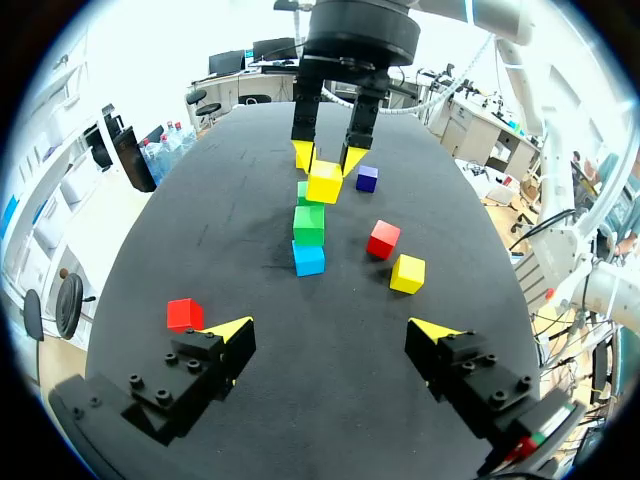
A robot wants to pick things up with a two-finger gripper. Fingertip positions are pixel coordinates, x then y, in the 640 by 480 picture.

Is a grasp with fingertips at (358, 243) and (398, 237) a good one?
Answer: Yes

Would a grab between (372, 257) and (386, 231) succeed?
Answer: Yes

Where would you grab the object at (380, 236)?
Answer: [[362, 235], [399, 252]]

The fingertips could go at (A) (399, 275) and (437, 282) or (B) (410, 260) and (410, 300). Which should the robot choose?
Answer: B

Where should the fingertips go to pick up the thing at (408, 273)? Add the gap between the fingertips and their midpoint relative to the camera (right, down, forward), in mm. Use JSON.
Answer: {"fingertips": [[383, 271], [424, 284]], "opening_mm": 53, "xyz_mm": [87, 39, 232]}

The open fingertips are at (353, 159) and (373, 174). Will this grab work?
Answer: No

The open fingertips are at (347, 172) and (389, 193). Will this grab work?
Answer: Yes

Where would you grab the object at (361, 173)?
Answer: [[350, 179], [380, 186]]

